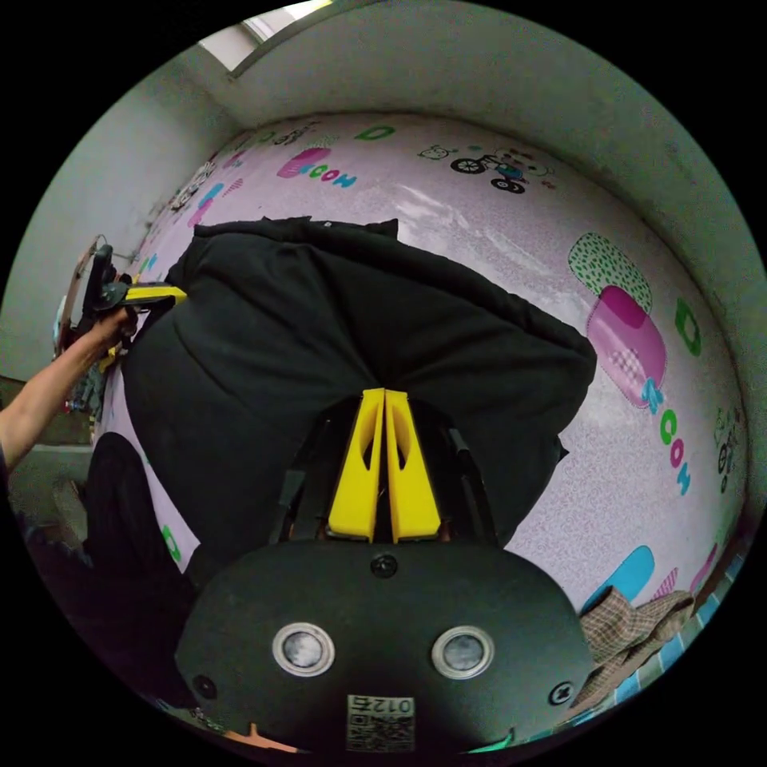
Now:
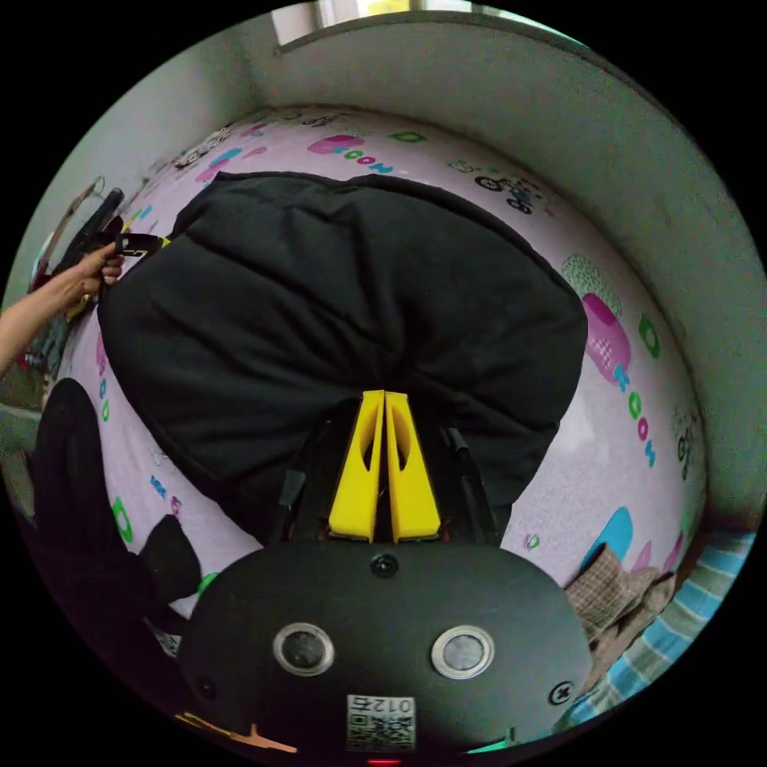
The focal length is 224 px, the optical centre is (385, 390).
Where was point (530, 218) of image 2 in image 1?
[524, 198]
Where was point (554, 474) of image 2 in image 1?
[547, 528]
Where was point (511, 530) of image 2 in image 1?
hidden
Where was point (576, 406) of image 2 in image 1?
[584, 446]
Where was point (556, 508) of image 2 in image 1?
[548, 560]
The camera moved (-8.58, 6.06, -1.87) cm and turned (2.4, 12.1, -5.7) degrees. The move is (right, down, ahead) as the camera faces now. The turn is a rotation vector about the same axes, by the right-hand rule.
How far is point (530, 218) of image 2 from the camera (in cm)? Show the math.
Same point in image 1: (524, 198)
Lens distortion: too large to triangulate
Depth: about 27.3 cm
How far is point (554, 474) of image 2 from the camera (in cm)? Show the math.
Same point in image 1: (547, 528)
Lens distortion: too large to triangulate
Depth: about 20.5 cm
